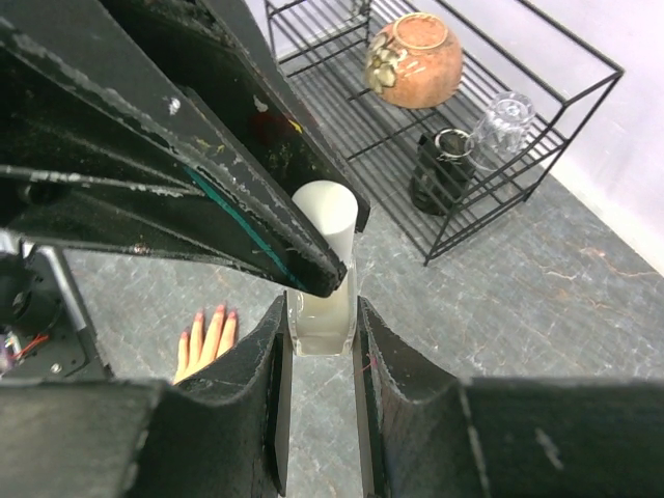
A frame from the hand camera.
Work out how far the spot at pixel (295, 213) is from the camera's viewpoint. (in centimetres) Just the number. 8.7
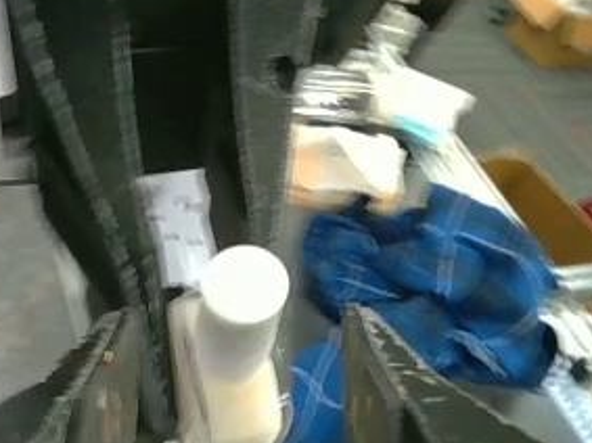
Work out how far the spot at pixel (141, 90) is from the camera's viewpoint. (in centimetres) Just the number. 21.2
